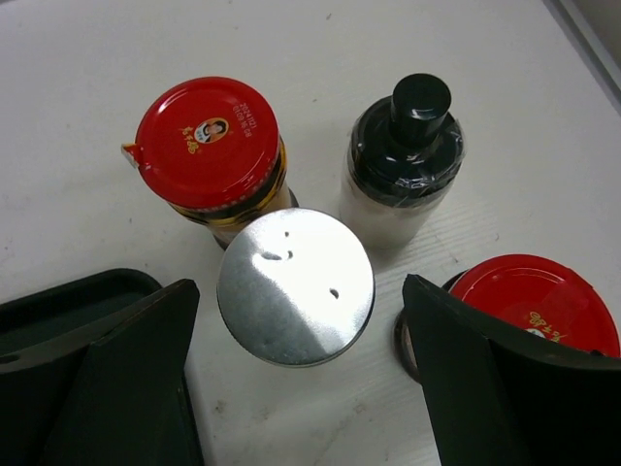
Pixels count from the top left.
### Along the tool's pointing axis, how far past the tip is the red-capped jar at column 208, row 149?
56 mm

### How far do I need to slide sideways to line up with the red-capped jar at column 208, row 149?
Left 40 mm

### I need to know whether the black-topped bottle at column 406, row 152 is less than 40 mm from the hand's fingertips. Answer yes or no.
No

